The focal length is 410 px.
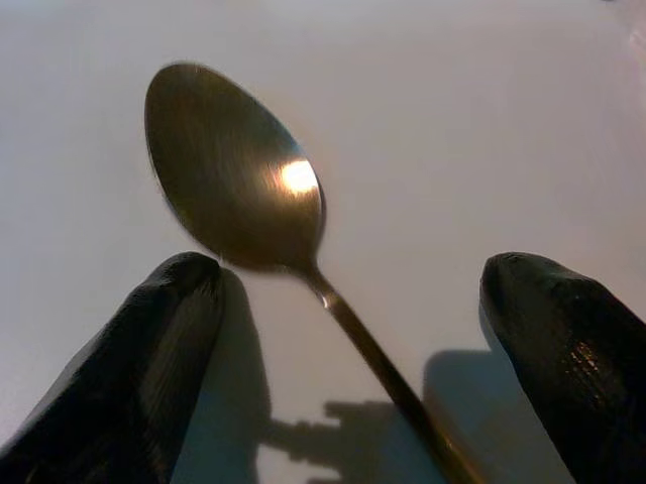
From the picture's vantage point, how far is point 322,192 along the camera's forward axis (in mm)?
120

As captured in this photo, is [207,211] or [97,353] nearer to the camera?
[97,353]

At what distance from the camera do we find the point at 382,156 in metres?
0.132

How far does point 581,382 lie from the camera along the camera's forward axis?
0.215ft

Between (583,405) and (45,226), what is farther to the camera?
(45,226)

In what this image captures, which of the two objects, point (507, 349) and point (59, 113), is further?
point (59, 113)

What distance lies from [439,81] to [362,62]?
30 millimetres

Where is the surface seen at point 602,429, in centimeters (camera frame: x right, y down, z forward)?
(4.2, 2.9, 6.2)

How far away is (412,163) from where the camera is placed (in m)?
0.133

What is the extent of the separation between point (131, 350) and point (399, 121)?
0.112 metres

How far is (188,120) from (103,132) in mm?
24

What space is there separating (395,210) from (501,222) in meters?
0.035

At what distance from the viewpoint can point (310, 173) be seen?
120 millimetres

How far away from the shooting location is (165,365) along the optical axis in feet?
0.222

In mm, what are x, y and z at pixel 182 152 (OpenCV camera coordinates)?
(-39, -24, 114)

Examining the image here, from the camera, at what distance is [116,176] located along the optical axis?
11.0 centimetres

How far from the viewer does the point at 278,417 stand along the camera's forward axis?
0.094 meters

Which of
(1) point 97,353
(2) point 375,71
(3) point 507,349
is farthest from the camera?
(2) point 375,71

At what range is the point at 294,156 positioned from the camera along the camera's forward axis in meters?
0.119

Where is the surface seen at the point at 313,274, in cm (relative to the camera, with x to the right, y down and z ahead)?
(-0.2, 1.0, 11.0)

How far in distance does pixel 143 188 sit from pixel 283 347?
0.057 metres

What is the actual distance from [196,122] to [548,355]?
0.103 metres

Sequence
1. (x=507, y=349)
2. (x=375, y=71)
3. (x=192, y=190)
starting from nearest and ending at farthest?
(x=507, y=349) < (x=192, y=190) < (x=375, y=71)
